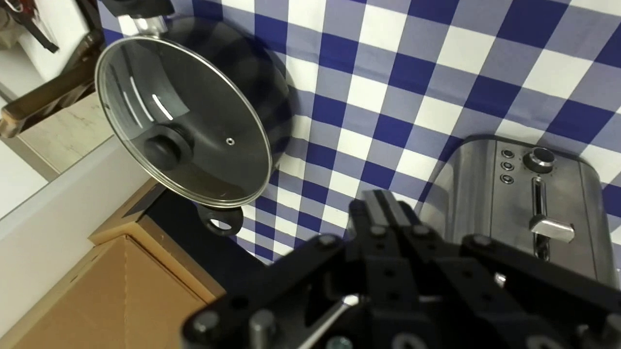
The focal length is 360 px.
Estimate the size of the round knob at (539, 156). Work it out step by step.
Actual size: about 2.7 cm
Edge pixels: (536, 172), (541, 147)
Size in the image = sqrt((541 - 536)^2 + (172 - 147)^2) = 25 px
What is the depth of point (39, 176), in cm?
287.0
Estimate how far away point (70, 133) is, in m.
2.623
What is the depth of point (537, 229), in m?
0.290
